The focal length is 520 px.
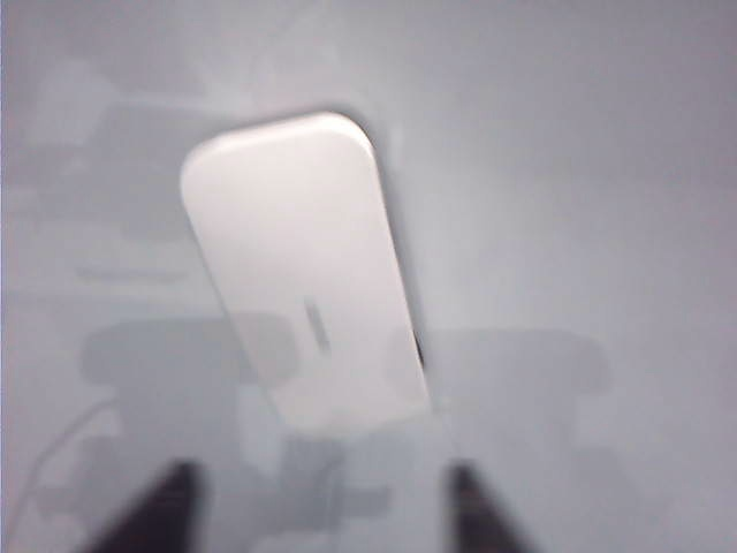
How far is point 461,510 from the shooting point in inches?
3.50

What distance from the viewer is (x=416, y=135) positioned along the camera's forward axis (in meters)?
0.165

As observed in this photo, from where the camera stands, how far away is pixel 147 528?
0.078 m

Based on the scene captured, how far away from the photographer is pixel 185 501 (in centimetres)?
9.2

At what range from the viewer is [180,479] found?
9.2cm

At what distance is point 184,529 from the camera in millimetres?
90

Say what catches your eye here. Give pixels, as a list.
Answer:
- eraser [305,270]

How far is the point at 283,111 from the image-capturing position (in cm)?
16.0
